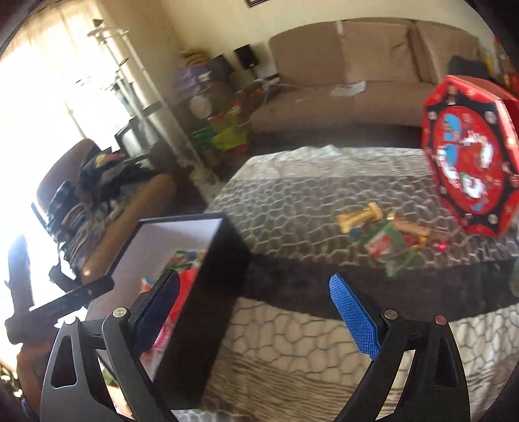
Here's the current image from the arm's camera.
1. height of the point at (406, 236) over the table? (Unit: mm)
15
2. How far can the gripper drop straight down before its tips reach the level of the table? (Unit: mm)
198
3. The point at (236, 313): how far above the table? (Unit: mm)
0
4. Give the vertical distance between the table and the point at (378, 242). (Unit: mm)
20
